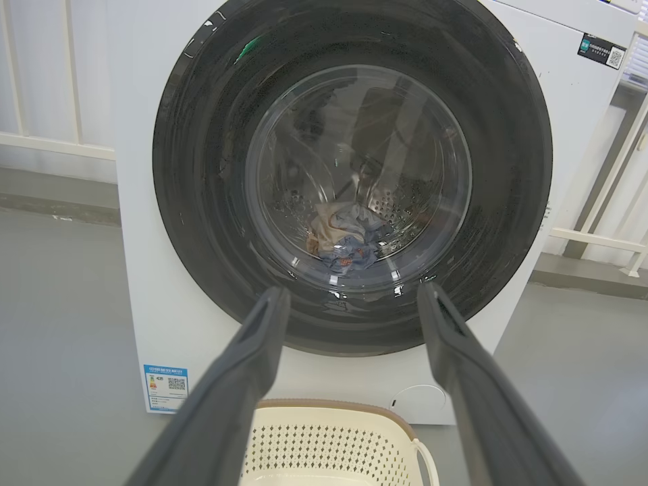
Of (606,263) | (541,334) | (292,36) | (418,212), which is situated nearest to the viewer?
(292,36)

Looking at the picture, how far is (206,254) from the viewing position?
41.2 cm

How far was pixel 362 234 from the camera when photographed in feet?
1.66

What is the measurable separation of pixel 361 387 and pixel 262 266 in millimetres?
278

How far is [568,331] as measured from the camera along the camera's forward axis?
0.95 m

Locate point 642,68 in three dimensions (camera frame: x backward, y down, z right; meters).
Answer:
(-0.893, -0.559, 1.011)

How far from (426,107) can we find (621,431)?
81.9 cm

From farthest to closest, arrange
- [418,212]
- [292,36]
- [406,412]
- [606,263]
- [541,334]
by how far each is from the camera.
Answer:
[606,263] > [541,334] > [406,412] > [418,212] > [292,36]

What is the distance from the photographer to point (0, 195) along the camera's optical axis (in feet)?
3.43

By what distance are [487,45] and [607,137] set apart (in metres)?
1.09

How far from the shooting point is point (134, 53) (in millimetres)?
338

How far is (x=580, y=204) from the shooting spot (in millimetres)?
1173

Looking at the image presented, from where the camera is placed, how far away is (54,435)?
534mm

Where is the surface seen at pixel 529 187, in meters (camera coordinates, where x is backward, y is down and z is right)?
(-0.366, -0.066, 0.245)

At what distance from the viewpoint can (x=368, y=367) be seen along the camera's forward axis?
53.2cm

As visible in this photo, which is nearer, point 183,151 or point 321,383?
point 183,151

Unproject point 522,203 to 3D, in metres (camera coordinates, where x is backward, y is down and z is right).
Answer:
(-0.377, -0.048, 0.242)

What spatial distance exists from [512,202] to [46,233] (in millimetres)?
1239

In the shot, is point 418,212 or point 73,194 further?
point 73,194

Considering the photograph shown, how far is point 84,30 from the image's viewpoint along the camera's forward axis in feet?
3.03

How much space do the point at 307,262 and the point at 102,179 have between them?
1.02 meters

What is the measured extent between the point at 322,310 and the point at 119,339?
20.02 inches
